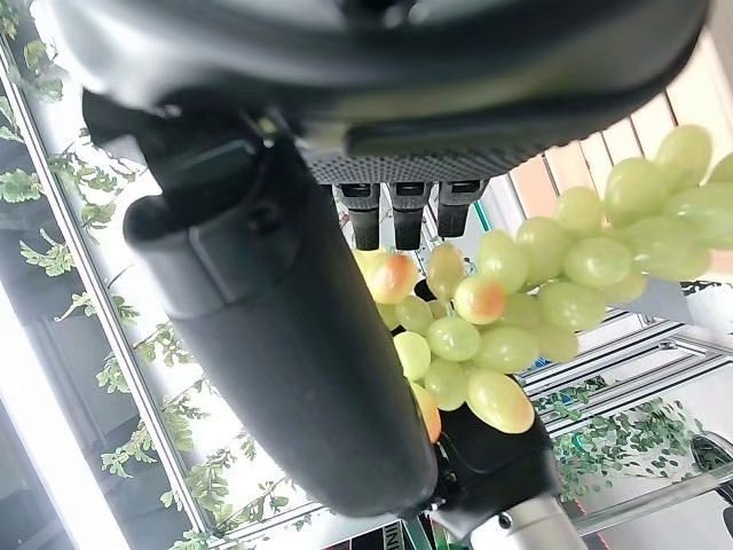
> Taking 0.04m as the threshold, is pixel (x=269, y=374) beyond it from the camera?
Yes
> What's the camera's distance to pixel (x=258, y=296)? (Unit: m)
0.061m
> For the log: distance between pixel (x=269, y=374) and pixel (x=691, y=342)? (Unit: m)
1.466m
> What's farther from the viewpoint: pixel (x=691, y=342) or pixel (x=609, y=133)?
Pixel (x=691, y=342)
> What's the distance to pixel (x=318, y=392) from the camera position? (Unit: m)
0.073m
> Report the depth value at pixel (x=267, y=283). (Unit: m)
0.060m
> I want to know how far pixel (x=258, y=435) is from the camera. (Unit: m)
0.080m
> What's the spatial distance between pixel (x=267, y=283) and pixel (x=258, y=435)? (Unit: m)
0.041m
